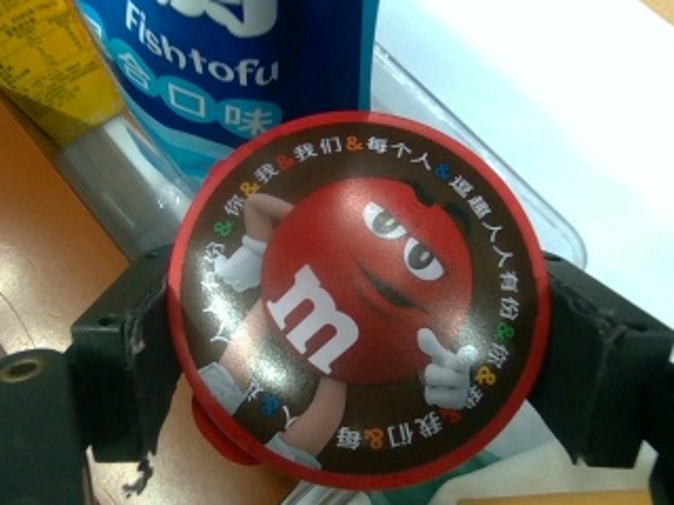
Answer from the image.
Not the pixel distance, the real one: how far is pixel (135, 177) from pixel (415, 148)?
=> 6 inches
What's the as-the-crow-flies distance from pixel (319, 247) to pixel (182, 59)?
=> 2 inches
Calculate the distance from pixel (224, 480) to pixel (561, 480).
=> 5 inches
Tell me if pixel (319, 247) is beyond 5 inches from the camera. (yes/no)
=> no
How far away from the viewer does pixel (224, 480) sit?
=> 5 inches
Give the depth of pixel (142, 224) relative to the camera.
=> 8 inches
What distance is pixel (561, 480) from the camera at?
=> 7 inches
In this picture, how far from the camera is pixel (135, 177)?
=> 8 inches
